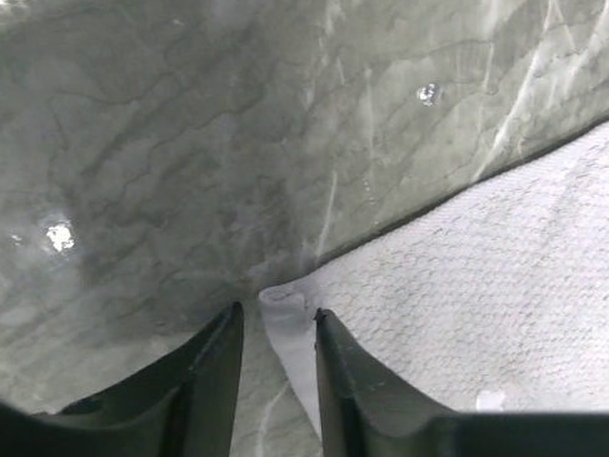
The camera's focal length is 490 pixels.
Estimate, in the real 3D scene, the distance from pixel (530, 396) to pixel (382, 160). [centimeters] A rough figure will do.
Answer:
15cm
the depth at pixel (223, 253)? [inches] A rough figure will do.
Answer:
5in
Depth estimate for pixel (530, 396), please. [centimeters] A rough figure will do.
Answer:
22cm
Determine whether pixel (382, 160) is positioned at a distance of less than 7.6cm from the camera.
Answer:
no
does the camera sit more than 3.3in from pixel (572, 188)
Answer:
yes
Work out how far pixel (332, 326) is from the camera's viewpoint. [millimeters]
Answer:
123mm
